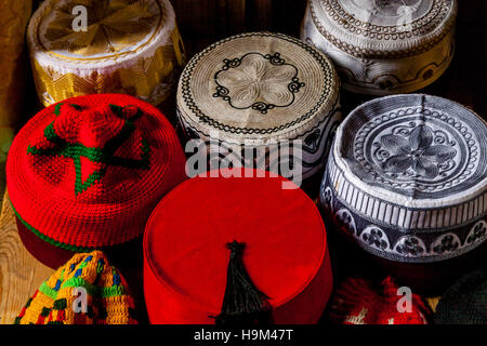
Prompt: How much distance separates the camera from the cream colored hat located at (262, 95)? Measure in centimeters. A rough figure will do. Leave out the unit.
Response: 110

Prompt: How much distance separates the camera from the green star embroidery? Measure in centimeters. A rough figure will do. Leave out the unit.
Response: 99

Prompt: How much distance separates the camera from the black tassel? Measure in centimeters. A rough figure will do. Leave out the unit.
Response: 93

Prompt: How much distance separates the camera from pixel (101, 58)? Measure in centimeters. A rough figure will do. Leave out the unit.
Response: 110

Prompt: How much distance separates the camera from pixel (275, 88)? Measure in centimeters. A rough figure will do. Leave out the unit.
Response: 111

